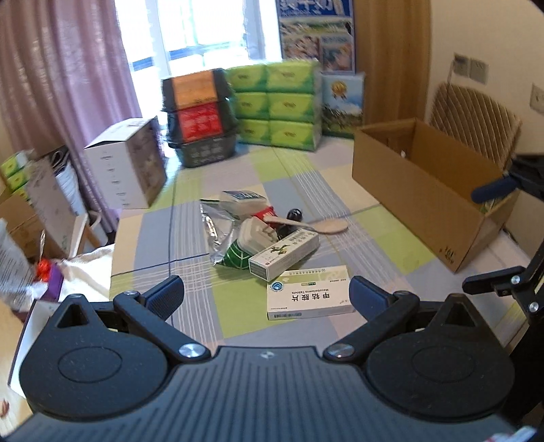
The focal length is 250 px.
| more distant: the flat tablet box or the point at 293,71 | the point at 293,71 |
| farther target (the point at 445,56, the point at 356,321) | the point at 445,56 |
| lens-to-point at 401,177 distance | 417 mm |
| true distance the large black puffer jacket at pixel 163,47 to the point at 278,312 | no large black puffer jacket in this image |
